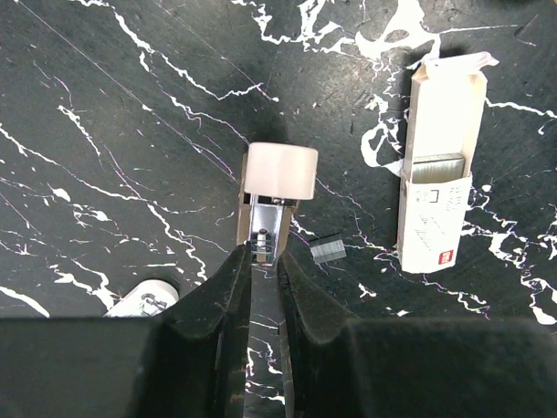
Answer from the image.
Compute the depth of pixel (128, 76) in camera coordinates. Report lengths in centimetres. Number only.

15.3

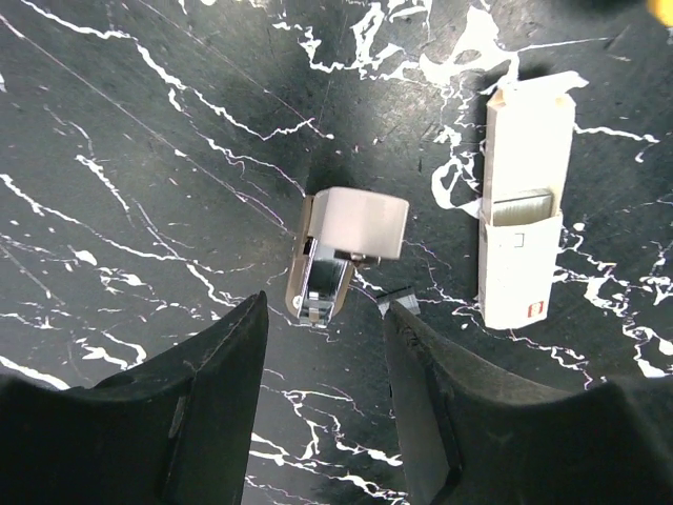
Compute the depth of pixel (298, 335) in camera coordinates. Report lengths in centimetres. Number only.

21.5

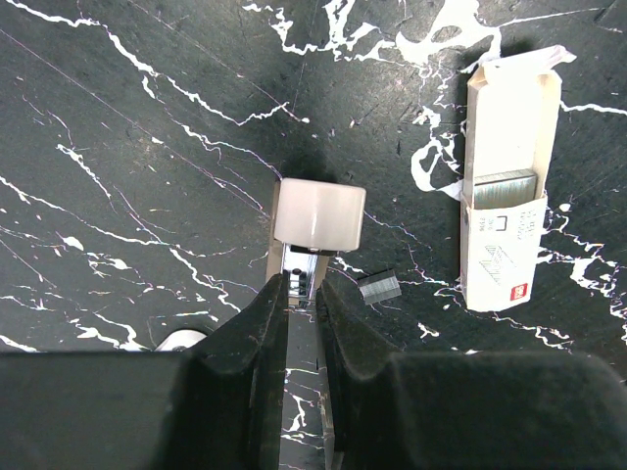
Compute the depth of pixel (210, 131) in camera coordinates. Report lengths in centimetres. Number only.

14.8

